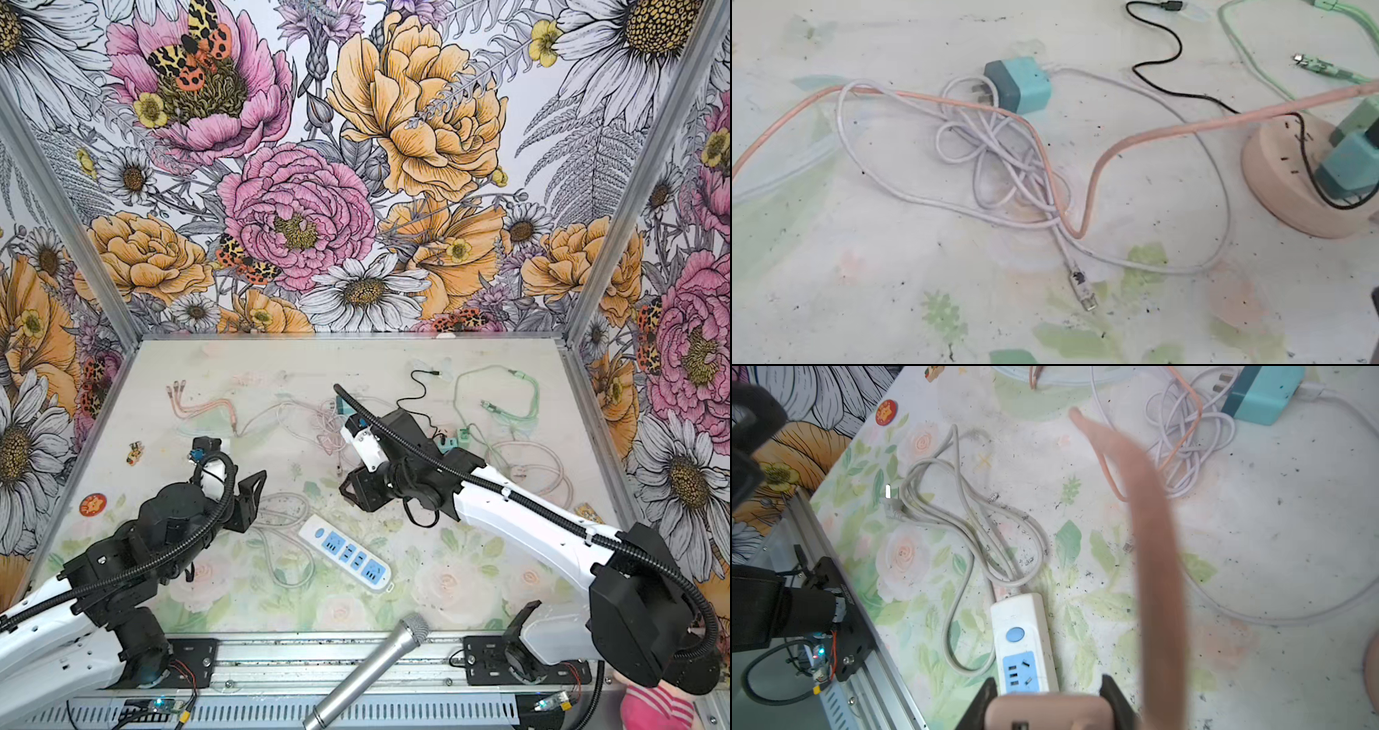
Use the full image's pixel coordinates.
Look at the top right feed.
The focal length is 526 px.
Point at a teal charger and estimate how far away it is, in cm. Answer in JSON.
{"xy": [1017, 86], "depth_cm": 41.6}
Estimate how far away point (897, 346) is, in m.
0.303
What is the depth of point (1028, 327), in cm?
32.3
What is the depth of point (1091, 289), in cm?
34.2
